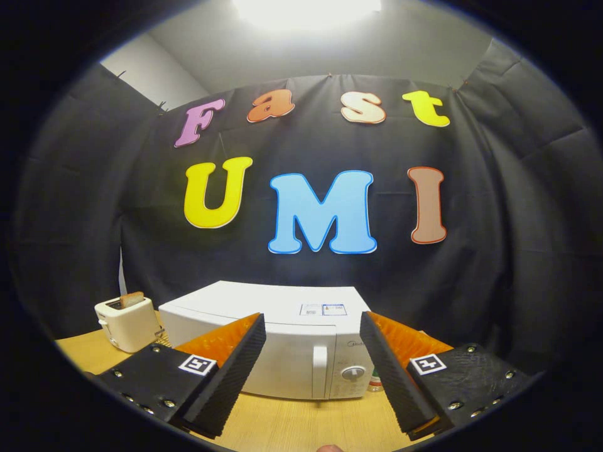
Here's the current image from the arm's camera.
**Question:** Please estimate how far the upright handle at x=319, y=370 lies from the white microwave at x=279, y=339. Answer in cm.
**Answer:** 8.7

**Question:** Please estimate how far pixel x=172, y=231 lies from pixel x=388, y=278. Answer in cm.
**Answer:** 86.5

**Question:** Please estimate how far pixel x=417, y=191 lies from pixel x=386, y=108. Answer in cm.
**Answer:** 45.4

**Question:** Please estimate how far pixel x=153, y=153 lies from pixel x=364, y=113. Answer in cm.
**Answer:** 111.4

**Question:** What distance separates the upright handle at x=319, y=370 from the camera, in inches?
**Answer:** 9.3

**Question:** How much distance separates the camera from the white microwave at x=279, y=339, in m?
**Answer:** 0.257

